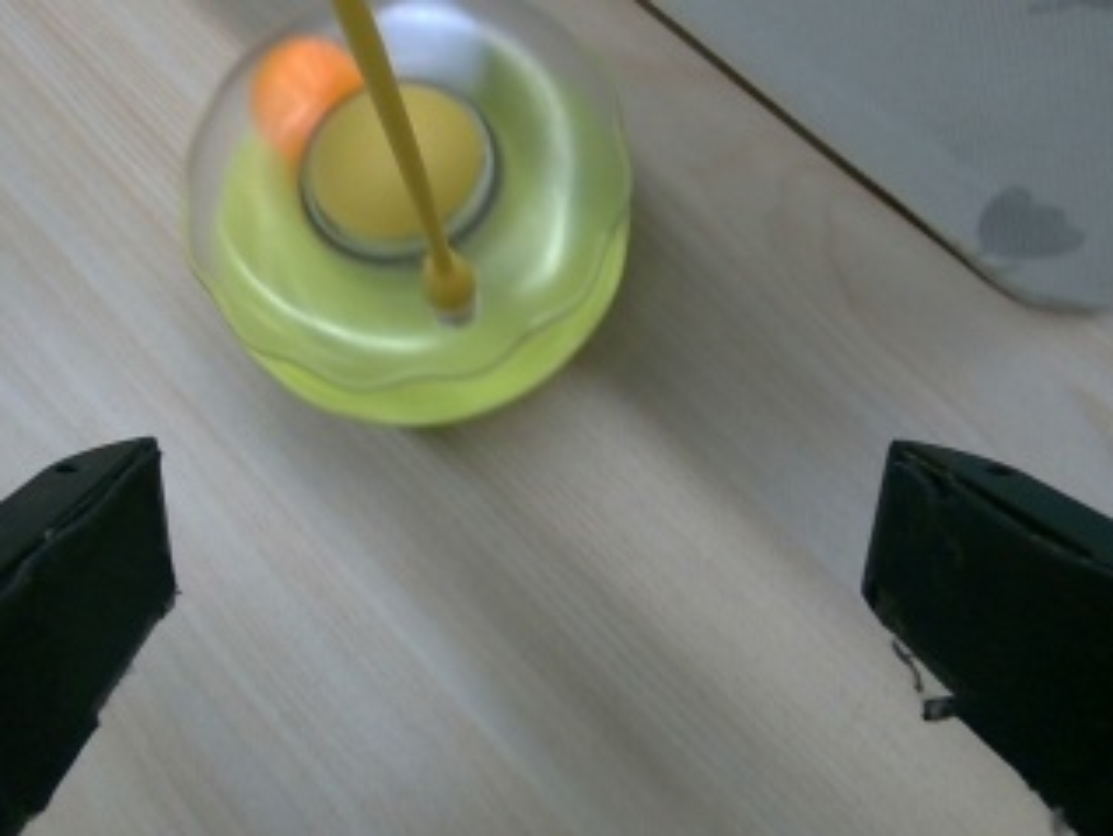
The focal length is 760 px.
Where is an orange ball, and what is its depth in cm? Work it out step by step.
Pixel: (309, 78)
Opposite edges: (261, 131), (334, 46)
Size in the image = √((334 - 261)² + (131 - 46)²) = 112 px
Real size ≈ 2.1 cm
Depth = focal length · real size / size in the image = 760 · 2.1 / 112 = 14.2 cm
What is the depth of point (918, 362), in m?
0.174
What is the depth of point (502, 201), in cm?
14.2
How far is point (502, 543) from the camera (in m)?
0.175
